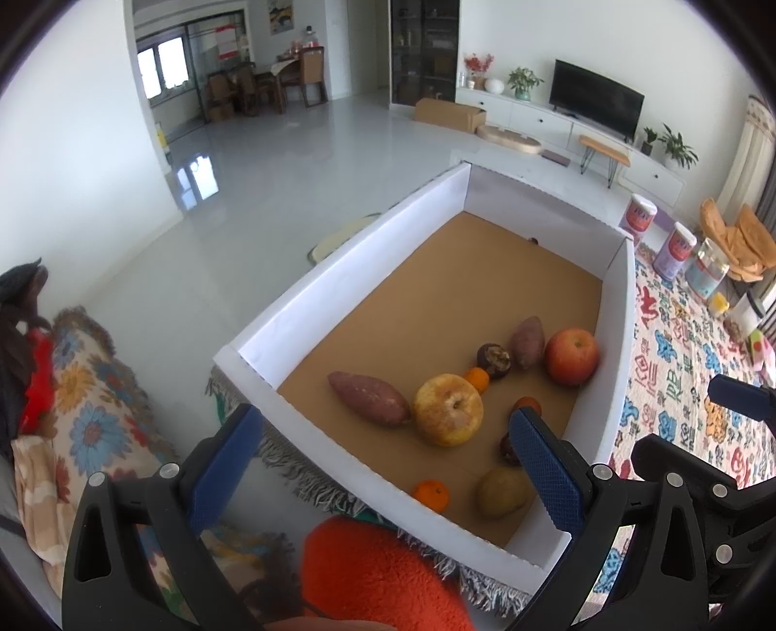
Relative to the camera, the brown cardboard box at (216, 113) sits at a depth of 3212 millimetres.
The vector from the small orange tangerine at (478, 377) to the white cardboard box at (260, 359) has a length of 213 millimetres.
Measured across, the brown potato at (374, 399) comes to 40 millimetres.
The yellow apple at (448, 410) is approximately 63 millimetres in width.
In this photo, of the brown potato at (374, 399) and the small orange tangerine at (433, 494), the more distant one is the brown potato.
